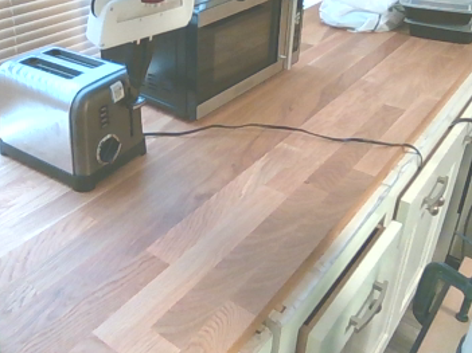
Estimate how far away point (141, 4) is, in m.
0.822
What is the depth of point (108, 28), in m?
0.794
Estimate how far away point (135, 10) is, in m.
0.820
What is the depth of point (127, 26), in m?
0.820
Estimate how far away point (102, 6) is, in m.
0.779
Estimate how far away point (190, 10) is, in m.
0.909
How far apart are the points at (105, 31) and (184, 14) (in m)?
0.168
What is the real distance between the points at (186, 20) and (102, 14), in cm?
18.3
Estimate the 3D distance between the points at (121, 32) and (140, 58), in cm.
8.0
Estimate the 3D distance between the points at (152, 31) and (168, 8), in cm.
4.5
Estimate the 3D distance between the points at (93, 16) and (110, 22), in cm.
2.7
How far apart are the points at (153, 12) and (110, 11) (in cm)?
9.0
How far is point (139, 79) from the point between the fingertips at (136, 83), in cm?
1.9
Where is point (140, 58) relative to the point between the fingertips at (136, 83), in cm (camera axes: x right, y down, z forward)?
1.0, -4.0, -4.0
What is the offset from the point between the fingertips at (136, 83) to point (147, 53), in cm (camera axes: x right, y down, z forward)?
2.1, -4.9, -3.5
